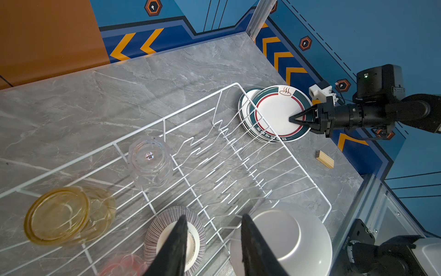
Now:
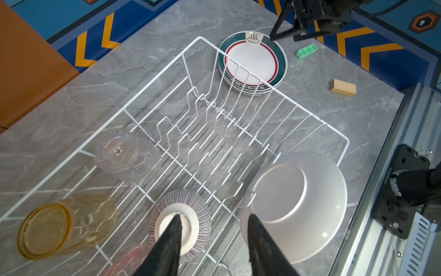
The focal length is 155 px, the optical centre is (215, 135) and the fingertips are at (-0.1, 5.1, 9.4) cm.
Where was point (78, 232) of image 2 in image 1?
[89, 225]
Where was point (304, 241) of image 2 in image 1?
out of view
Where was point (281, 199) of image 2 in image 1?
[277, 242]
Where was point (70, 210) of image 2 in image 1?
[89, 200]
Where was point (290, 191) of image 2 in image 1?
[284, 237]
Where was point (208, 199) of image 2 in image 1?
[206, 224]
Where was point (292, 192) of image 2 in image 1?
[286, 239]
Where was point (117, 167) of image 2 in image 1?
[144, 170]
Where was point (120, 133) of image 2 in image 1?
[156, 140]
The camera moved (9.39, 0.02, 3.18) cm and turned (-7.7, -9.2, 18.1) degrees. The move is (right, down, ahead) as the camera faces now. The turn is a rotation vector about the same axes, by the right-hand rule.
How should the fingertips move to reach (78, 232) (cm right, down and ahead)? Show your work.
Same point in image 1: (89, 225)
Lens distortion: small
With the camera's turn undone = (89, 225) rotated by (7.7, 9.2, -18.1) degrees = (157, 218)
Disparity in x = 157 - 78 = 79 px
Pixels from centre = 157 - 215 = -58 px
Depth = (focal length * move right - pixels from centre * move ahead) / disparity = (155 * 9.39 - (-58) * 3.18) / 79 = (1455.45 - (-184.44)) / 79 = 1639.89 / 79 = 20.8 cm
Right of the camera ~ -18.4 cm
Down from the camera ~ 12.2 cm
Offset = (right, down, depth) - fingertips = (-18.4, 12.2, 20.8) - (-0.1, 5.1, 9.4) = (-18.3, 7.1, 11.4) cm
Would closing now pinch that exact spot? no
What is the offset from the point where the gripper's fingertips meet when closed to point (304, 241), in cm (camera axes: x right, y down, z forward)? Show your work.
Same point in image 1: out of view, so can't triangulate
Estimated depth ~ 17.9 cm
Right of the camera ~ 10.4 cm
Down from the camera ~ 11.5 cm
Offset = (right, down, depth) - fingertips = (10.4, 11.5, 17.9) - (-0.1, 5.1, 9.4) = (10.5, 6.4, 8.5) cm
Would closing now pinch that exact spot? no
